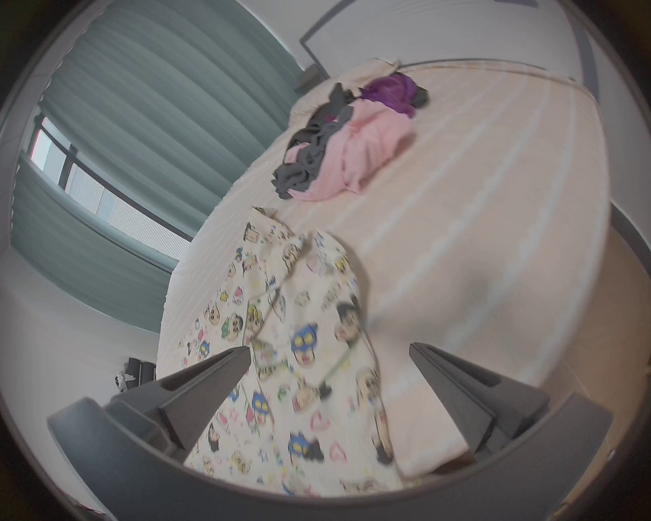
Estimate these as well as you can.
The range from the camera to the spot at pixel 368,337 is 17.9 cm.
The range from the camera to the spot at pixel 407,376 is 13.9 cm.
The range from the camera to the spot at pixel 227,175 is 127.4 cm.
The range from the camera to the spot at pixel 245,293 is 33.3 cm.
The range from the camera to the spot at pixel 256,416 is 19.8 cm.
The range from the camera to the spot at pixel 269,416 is 18.8 cm.
